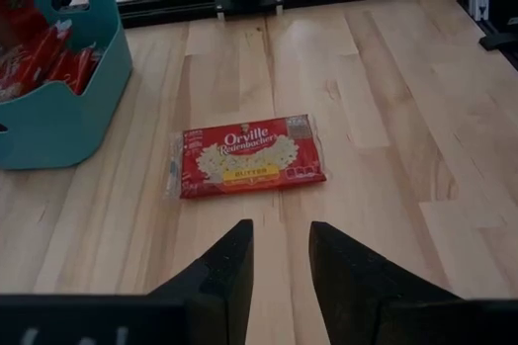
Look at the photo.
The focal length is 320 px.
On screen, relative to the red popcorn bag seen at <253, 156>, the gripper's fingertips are lower.
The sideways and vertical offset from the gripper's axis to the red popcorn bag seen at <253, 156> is 0.6 in to the left and 1.7 in down.
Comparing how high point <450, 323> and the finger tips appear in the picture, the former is lower.
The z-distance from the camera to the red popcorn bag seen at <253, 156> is 14.5 in.
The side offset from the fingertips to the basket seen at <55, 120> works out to 9.1 in to the left.
